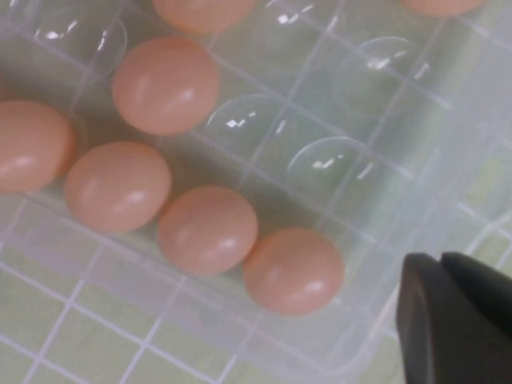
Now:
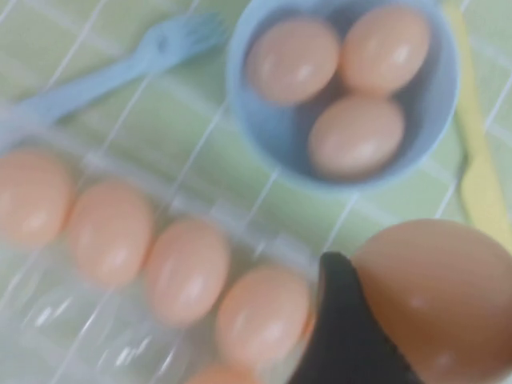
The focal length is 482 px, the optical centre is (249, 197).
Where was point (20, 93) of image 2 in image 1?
out of view
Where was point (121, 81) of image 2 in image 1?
out of view
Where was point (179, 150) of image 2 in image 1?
out of view
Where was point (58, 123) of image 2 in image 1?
out of view
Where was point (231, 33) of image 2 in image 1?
out of view
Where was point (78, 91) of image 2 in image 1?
out of view
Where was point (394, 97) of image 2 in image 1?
out of view
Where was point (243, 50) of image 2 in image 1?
out of view
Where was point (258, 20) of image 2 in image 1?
out of view
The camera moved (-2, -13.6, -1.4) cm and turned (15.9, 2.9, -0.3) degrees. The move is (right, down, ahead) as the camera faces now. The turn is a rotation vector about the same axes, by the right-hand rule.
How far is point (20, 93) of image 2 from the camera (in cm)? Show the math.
Match in image 1: out of view, so can't triangulate
Depth by eye ≈ 30.0 cm
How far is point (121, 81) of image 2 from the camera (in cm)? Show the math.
Match in image 1: out of view, so can't triangulate
Depth by eye ≈ 29.7 cm
